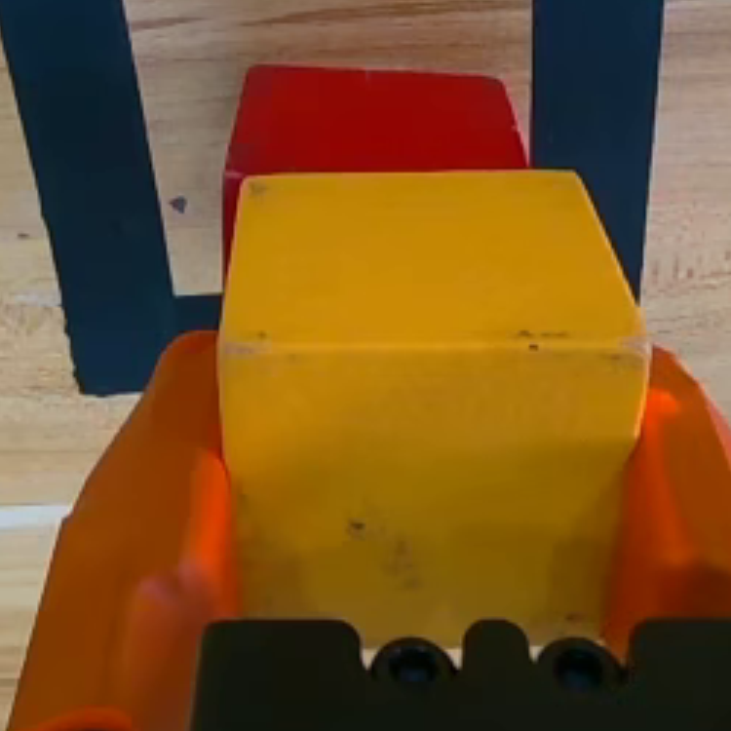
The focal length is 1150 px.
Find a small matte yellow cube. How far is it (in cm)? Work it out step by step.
Location: (434, 349)
Opposite edges: (223, 412), (641, 404)
Apparent size = √((641 − 223)² + (412 − 404)²) = 418 px
Actual size ≈ 4.1 cm
Depth = focal length × actual size / apparent size = 1150 × 4.1 / 418 = 11.3 cm
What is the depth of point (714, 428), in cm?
11.5
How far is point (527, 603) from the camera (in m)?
0.123
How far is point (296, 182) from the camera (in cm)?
13.5
